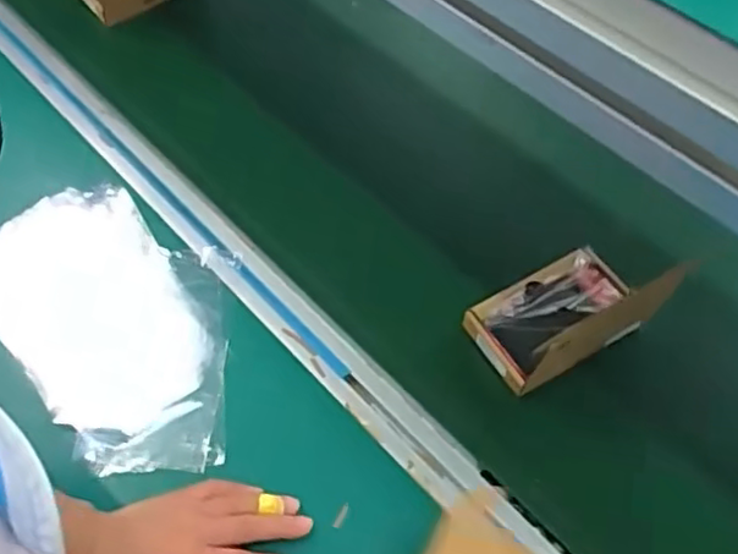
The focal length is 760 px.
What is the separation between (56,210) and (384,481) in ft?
1.361

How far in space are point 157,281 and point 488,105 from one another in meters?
0.372

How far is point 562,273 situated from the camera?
666mm

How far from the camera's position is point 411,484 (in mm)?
579

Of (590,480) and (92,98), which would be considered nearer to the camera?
(590,480)

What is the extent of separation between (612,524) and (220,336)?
13.59 inches

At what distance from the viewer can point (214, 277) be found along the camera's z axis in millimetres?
681

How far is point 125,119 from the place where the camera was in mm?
799

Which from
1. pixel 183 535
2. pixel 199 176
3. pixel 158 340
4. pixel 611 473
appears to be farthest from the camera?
pixel 199 176

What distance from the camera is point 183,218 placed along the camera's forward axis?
2.382 ft

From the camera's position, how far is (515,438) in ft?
1.994

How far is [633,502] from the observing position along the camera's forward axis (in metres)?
0.579

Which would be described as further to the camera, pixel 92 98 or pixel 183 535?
pixel 92 98

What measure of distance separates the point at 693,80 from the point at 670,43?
0.56 inches

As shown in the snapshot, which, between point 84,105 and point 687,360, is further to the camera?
point 84,105

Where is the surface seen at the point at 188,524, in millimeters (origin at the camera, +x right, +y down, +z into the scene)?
(-126, 173, 526)

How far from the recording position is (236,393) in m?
0.622

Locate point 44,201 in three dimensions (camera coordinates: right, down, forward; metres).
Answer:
(-0.320, -0.075, 0.734)

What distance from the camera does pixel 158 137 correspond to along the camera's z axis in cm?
78.9

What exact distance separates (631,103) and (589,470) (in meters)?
0.387

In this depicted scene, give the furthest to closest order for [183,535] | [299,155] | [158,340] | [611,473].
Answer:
[299,155], [158,340], [611,473], [183,535]

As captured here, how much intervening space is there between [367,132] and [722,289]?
1.303 feet

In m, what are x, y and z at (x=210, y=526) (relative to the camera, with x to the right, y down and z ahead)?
(-0.111, 0.174, 0.527)
